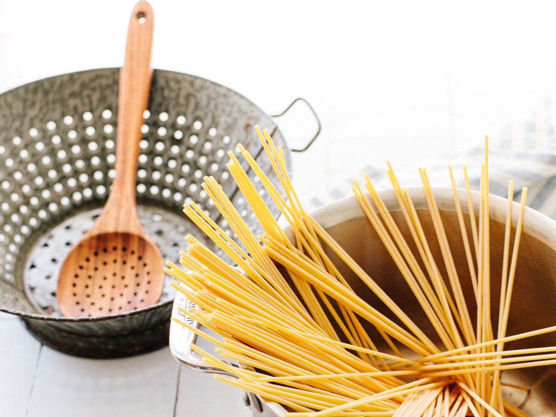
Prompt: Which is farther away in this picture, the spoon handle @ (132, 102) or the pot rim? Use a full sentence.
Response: Comparing the pot rim and the spoon handle @ (132, 102), the more distant object is the spoon handle.

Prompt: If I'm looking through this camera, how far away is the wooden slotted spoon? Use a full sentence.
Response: The estimated depth of the wooden slotted spoon from the camera is 38.7 in.

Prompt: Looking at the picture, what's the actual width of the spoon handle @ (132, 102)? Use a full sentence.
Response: A grasp on the spoon handle @ (132, 102) requires a jaw opening of about 0.9 in.

